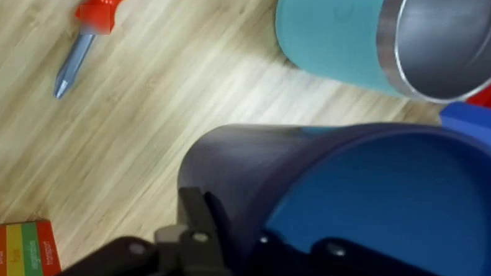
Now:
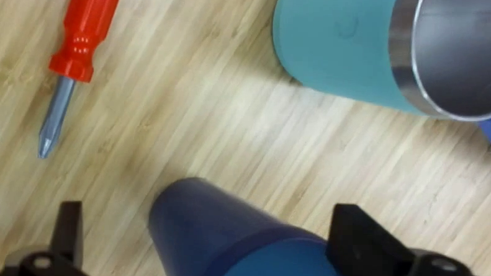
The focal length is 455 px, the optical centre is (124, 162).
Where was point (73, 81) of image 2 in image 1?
[95, 31]
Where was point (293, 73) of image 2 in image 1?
[289, 53]
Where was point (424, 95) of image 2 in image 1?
[403, 77]
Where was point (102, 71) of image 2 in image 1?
[120, 26]
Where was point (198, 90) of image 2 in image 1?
[203, 58]
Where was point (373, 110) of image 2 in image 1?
[352, 100]
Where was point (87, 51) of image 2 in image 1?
[112, 4]
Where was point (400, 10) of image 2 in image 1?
[389, 1]
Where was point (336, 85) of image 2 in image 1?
[326, 66]
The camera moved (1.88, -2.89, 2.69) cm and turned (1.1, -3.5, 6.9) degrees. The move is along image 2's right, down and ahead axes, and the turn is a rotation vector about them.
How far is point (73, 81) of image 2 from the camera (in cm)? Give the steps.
Match in image 1: (95, 31)
Lens distortion: small
Without the rotation = (95, 31) rotated by (-1.1, 3.5, -6.9) degrees = (108, 43)
Parallax in y = 43 - 81 = -38 px
Pixels from centre = 43 - 162 = -119 px
Depth = (focal length × move down - pixels from centre × move ahead) / parallax = (455 × (-2.89) - (-119) × 2.69) / (-38) = (-1314.95 - (-320.11)) / (-38) = -994.84 / (-38) = 26.2 cm
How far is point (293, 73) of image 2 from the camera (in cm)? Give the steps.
Match in image 1: (289, 53)
Lens distortion: small
Without the rotation = (289, 53) rotated by (-1.1, 3.5, -6.9) degrees = (306, 39)
Parallax in y = 39 - 73 = -34 px
Pixels from centre = 39 - 162 = -123 px
Depth = (focal length × move down - pixels from centre × move ahead) / parallax = (455 × (-2.89) - (-123) × 2.69) / (-34) = (-1314.95 - (-330.87)) / (-34) = -984.08 / (-34) = 28.9 cm
